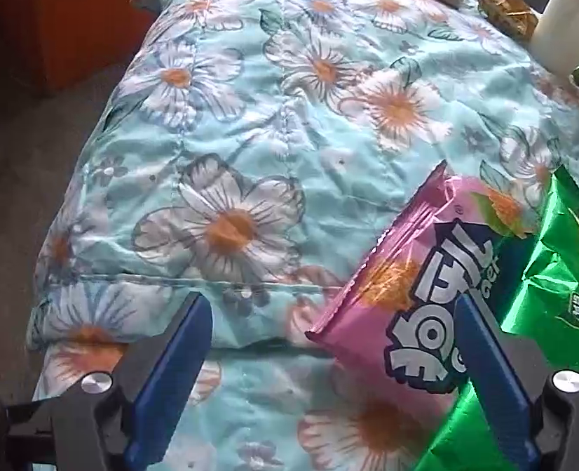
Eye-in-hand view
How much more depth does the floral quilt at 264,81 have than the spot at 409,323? 6.5 centimetres
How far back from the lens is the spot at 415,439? 15.7 centimetres
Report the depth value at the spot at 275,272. 17.8 centimetres
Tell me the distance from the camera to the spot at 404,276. 16.8 centimetres
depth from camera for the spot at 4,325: 56.9 centimetres
